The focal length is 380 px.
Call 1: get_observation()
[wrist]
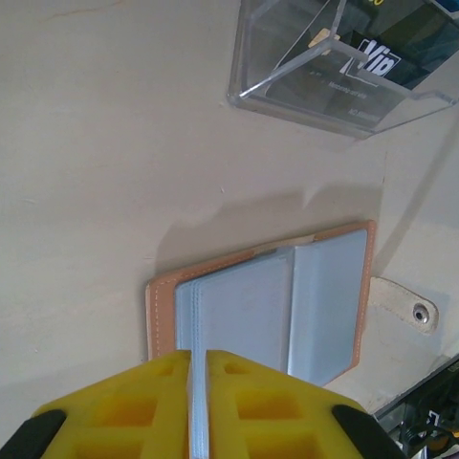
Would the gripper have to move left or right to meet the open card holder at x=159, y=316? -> Looks like left.
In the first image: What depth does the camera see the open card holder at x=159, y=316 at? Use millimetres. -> Estimated at 154mm.
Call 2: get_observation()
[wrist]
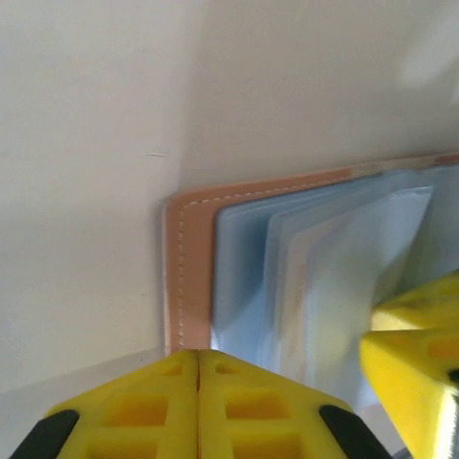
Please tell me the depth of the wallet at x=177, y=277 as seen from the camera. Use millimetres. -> That's 90mm.
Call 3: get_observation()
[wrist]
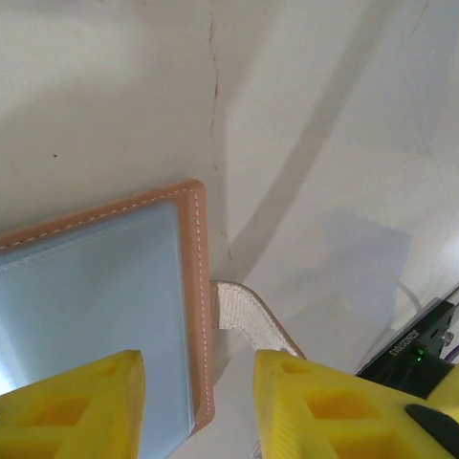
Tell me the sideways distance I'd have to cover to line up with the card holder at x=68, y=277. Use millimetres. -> Around 31mm to the left.
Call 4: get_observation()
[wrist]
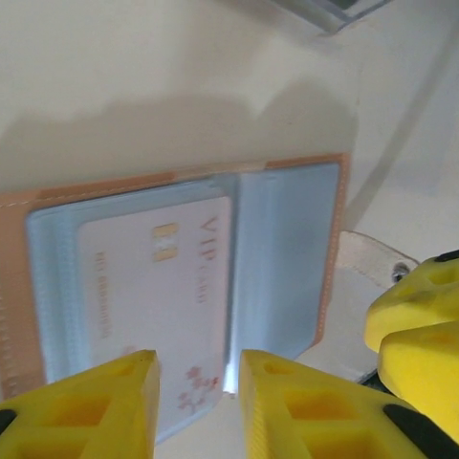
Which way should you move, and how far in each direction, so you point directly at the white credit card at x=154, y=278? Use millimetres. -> Approximately 13mm to the left and 8mm up.
